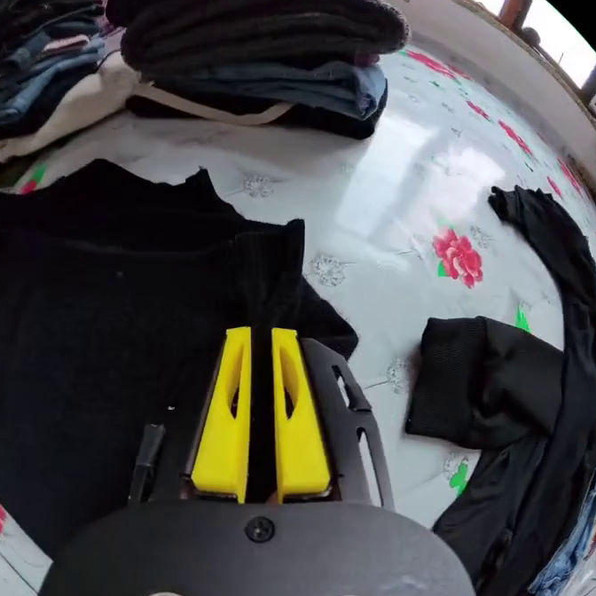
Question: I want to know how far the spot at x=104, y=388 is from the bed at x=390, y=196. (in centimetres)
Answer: 42.1 cm

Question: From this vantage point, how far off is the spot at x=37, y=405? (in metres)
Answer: 0.146 m

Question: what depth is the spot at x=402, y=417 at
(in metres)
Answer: 0.235 m

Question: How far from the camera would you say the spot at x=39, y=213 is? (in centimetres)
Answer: 21.6 cm

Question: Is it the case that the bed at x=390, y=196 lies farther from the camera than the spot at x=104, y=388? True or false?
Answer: true

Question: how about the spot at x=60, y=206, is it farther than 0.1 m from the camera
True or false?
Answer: true

